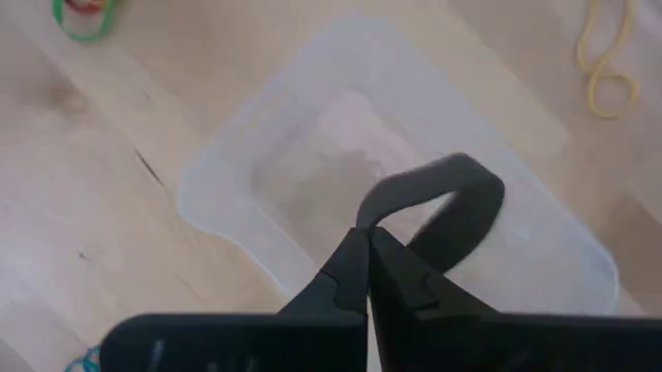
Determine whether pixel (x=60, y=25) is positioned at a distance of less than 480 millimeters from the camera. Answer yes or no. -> yes
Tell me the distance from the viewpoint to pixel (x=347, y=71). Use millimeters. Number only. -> 239
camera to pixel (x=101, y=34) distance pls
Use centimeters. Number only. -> 24.8
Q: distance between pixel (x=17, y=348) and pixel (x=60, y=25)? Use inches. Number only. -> 10.1
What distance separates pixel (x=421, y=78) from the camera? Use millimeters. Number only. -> 236
